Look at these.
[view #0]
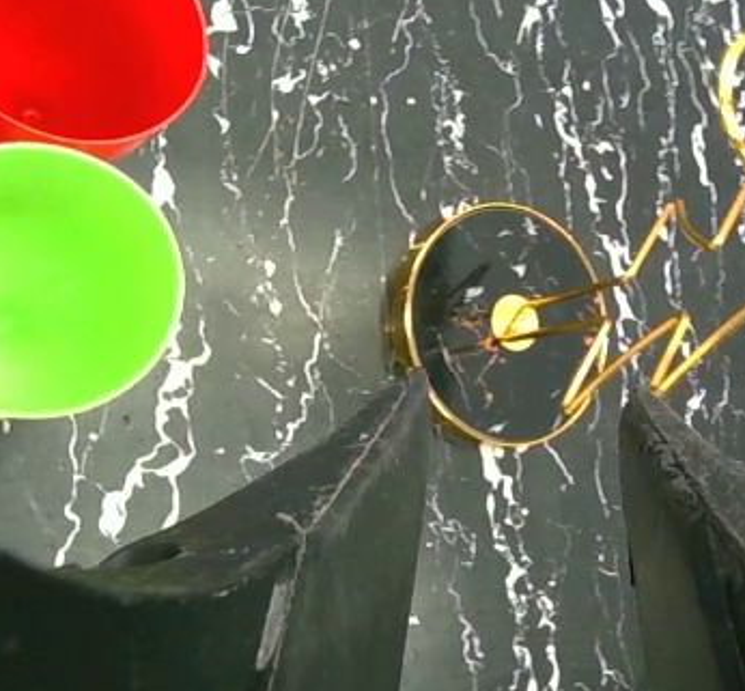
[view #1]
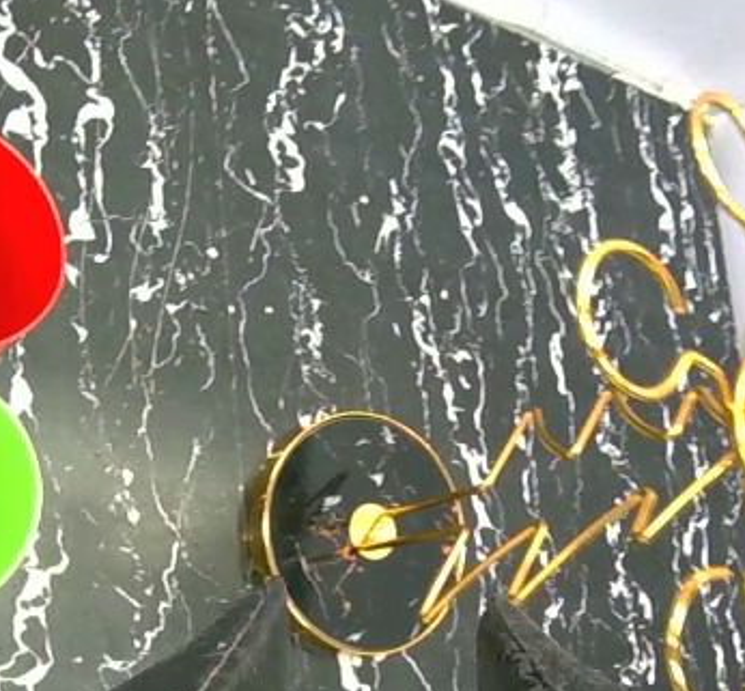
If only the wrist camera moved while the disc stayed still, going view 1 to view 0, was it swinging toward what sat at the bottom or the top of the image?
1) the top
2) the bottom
2
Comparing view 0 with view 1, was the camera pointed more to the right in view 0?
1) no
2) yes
1
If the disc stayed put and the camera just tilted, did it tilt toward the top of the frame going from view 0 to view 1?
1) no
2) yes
2
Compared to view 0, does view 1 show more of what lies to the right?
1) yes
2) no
1
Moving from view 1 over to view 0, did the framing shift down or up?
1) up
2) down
2
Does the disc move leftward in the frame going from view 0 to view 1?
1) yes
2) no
1
